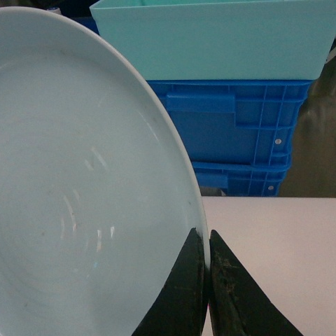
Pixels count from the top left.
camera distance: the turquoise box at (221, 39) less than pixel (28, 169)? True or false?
false

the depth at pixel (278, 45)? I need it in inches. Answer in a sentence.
In camera coordinates, pixel (278, 45) has a depth of 14.2 in.

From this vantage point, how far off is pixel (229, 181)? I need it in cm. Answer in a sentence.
The depth of pixel (229, 181) is 52.6 cm.

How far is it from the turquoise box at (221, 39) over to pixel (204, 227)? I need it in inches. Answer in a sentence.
Between the turquoise box at (221, 39) and pixel (204, 227), the distance is 13.3 in.

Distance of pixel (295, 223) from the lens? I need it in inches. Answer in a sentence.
Relative to the camera, pixel (295, 223) sits at a depth of 17.9 in.

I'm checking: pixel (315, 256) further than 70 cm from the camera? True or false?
false

